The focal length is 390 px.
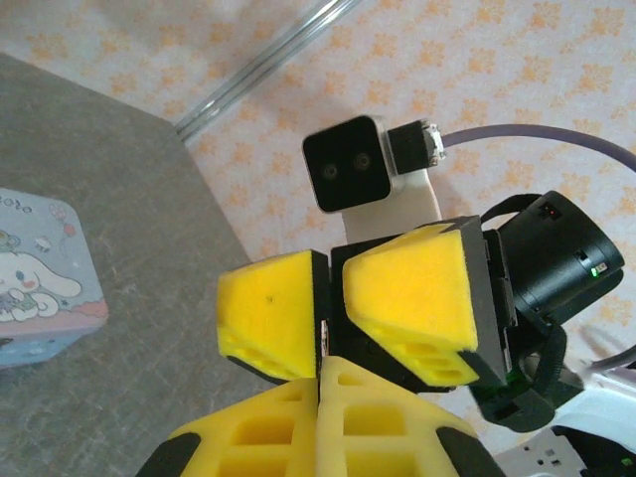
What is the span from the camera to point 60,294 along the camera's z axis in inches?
12.18

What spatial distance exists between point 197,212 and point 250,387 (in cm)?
34.1

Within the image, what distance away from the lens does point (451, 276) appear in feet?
0.339

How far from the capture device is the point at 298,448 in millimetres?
60

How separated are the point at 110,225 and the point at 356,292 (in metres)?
0.504

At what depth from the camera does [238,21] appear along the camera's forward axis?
713mm

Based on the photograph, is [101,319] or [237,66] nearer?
[101,319]

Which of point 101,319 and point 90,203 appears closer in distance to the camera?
point 101,319

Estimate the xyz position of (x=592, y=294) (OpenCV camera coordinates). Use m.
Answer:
(0.167, 0.033, 0.231)

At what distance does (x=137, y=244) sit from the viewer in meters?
0.542

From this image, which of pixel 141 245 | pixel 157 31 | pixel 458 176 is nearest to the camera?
pixel 141 245

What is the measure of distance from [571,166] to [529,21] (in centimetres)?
27.7

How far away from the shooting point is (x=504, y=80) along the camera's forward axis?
0.718 m

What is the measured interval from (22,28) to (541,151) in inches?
32.73

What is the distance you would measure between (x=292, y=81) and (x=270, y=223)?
0.307 metres

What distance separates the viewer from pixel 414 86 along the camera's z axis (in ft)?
2.502

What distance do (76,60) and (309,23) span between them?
44.6 cm

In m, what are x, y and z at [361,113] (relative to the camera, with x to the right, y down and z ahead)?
(0.098, -0.256, 0.794)

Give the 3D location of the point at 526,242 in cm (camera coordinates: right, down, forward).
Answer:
(11.8, 0.2, 21.5)

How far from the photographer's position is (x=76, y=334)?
0.318 m

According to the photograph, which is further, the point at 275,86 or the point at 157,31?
the point at 275,86

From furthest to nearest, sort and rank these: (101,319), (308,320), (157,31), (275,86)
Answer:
(275,86) > (157,31) > (101,319) > (308,320)

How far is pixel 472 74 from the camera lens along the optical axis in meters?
0.732
